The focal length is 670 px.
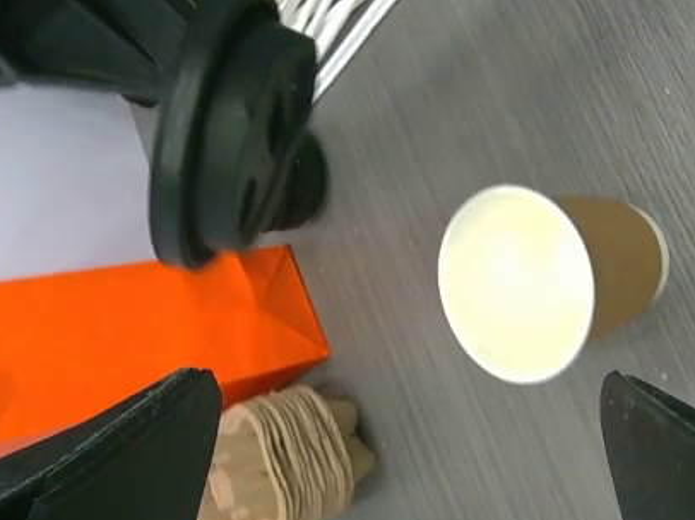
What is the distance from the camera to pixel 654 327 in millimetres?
335

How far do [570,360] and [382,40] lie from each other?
29.2 cm

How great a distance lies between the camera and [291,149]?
0.744 feet

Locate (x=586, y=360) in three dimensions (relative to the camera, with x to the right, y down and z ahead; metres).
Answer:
(0.137, 0.058, 0.372)

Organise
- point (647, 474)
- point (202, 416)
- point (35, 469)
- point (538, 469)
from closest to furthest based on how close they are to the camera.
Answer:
point (35, 469) → point (647, 474) → point (202, 416) → point (538, 469)

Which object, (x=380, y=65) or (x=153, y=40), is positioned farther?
(x=380, y=65)

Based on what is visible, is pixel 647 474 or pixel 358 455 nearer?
pixel 647 474

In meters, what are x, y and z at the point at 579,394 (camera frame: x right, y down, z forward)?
(0.136, 0.079, 0.378)

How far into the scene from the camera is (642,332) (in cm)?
34.0

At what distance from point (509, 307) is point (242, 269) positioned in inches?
12.68

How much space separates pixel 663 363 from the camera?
0.333 m

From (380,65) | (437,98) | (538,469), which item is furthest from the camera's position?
(380,65)

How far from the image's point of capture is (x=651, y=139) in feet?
1.069

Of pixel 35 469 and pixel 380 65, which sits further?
pixel 380 65

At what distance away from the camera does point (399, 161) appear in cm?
48.0

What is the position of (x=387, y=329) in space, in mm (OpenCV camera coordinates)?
(32, 54, 516)

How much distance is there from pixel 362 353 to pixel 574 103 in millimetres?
271

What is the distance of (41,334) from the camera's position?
0.482 metres

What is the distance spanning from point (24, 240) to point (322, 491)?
439mm

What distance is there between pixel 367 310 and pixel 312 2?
23.7 cm

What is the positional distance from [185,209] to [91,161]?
681 millimetres

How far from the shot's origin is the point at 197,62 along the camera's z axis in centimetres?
17.6

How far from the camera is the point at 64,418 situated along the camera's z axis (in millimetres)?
464
